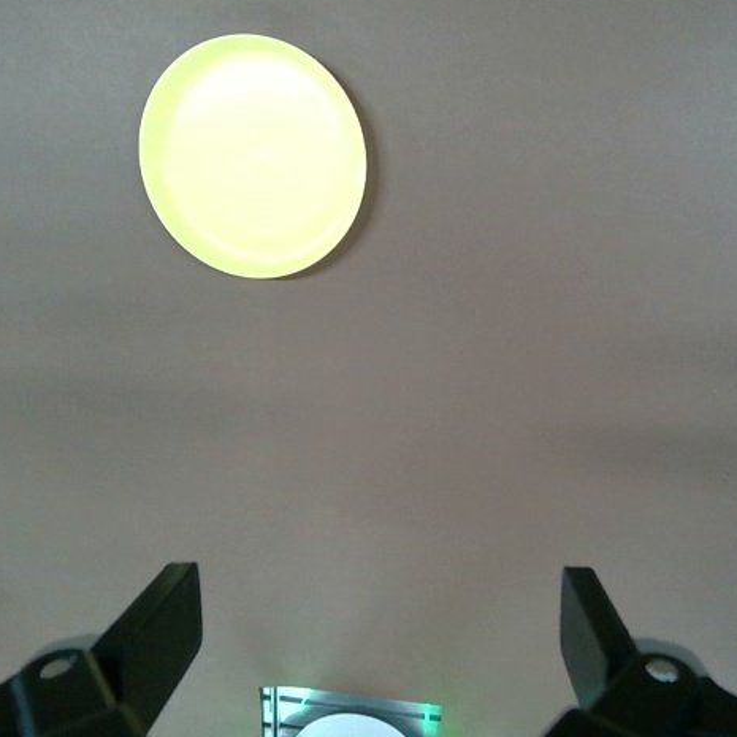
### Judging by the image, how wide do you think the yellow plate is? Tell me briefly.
Maybe 185 millimetres.

